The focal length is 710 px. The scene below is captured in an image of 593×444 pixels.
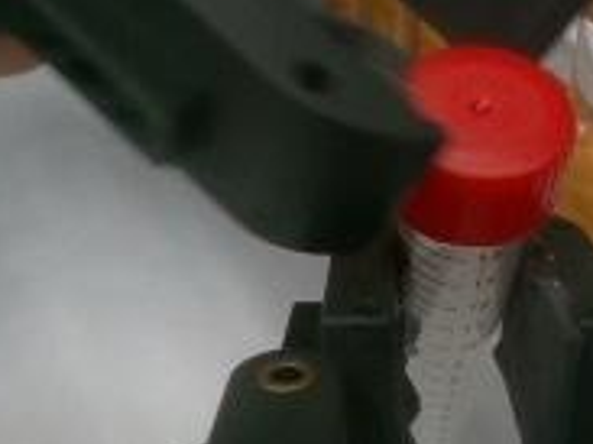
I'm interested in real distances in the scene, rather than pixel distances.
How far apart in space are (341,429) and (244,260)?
196 millimetres

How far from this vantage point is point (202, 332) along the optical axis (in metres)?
0.242

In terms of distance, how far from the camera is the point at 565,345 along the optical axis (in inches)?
2.81

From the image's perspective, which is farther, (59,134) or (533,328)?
(59,134)

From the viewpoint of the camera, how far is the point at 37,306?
0.832ft

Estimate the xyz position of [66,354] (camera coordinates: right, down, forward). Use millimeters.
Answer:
(-74, 44, 241)

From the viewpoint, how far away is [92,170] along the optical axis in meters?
0.291

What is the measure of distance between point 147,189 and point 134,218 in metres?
0.014

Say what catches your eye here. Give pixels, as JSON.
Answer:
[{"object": "red cap", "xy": [487, 147]}]

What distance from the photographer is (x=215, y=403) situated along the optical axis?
22.5cm

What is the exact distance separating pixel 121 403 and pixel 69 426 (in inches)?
0.63

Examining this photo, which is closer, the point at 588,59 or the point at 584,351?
the point at 584,351

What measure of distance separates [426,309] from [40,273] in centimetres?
20.3

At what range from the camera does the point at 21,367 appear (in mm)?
240

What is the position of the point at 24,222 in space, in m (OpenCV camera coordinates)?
(-0.100, 0.000, 0.277)

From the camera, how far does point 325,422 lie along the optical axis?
6.4 cm

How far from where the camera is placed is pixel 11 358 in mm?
242
